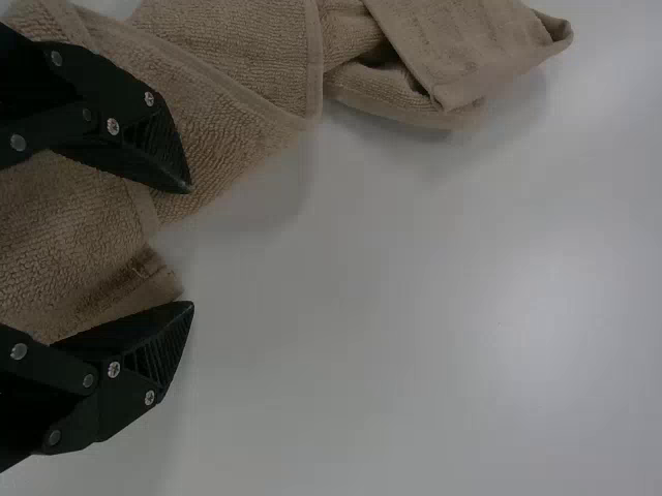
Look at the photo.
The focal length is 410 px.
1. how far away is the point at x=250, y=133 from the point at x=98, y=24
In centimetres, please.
Straight line: 8 cm.
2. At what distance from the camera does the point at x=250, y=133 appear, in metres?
Close to 0.20 m.
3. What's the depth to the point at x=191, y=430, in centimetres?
18 cm from the camera.
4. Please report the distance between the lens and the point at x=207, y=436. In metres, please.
The camera is 0.18 m from the point at x=207, y=436.
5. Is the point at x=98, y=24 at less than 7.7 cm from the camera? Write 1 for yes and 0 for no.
0
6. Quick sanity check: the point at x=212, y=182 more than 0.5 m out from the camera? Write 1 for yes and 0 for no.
0
